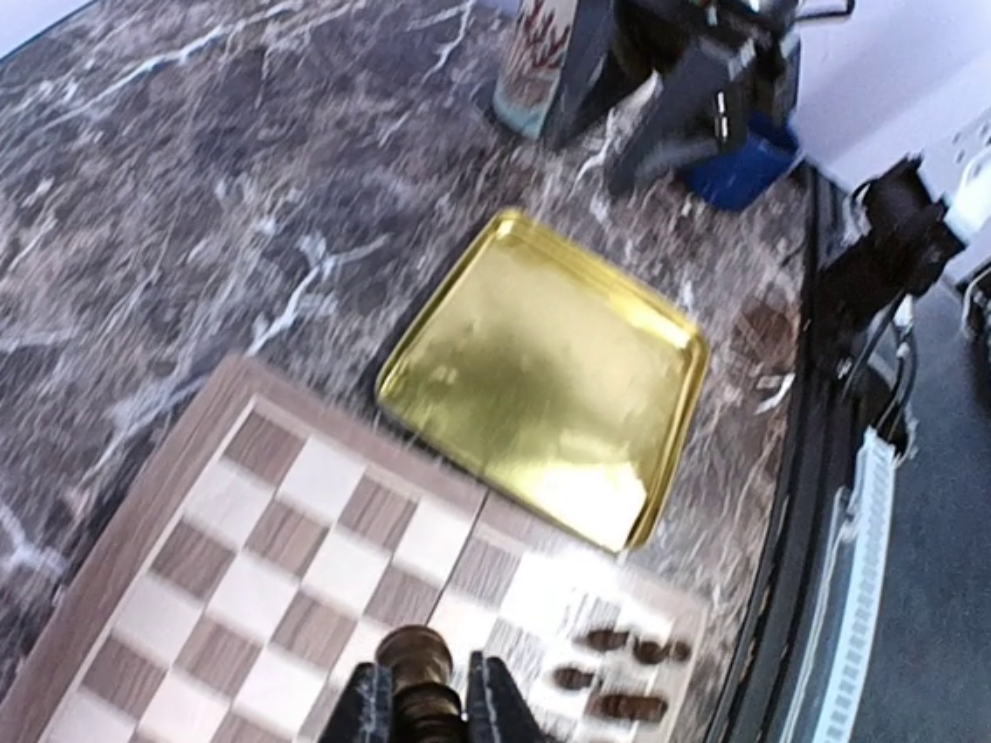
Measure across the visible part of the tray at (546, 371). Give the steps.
Physical size: about 17.7 cm
Edge pixels: (429, 302), (681, 450)
Size in the image = sqrt((681 - 429)^2 + (450 - 302)^2) = 292 px
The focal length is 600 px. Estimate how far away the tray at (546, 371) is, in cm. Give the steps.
Depth = focal length * physical size / size in the image = 600 * 17.7 / 292 = 36.4 cm
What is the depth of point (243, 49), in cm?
44.3
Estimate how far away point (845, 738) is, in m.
0.272
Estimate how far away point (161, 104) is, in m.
0.397
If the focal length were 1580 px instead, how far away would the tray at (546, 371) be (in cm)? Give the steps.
Depth = focal length * physical size / size in the image = 1580 * 17.7 / 292 = 95.8 cm
